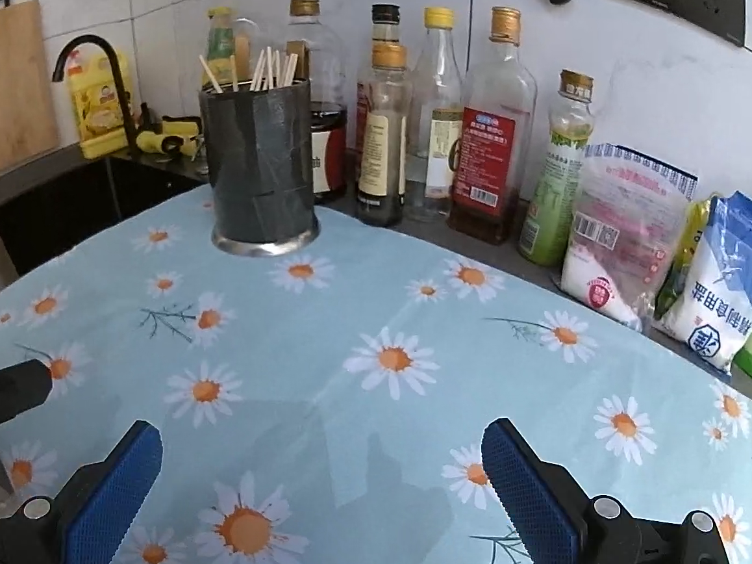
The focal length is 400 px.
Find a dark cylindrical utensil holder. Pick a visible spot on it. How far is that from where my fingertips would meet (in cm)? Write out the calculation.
Where the fingertips would meet: at (320, 422), depth ≈ 12.9 cm
Dark cylindrical utensil holder: at (258, 133), depth ≈ 32.0 cm
Forward = object depth - fingertip depth = 32.0 - 12.9 = 19.1 cm
Right of the fingertips ≈ -5.2 cm
Down from the fingertips ≈ -19.1 cm
Total distance = sqrt(forward^2 + right^2 + down^2) = sqrt(19.1^2 + (-5.2)^2 + (-19.1)^2) = 27.5 cm
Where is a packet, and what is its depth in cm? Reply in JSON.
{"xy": [629, 215], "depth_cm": 26.6}
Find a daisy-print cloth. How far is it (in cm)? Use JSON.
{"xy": [323, 540], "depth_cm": 18.2}
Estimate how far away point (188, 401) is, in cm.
25.3
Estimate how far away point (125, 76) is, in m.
0.716
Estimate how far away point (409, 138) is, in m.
0.390
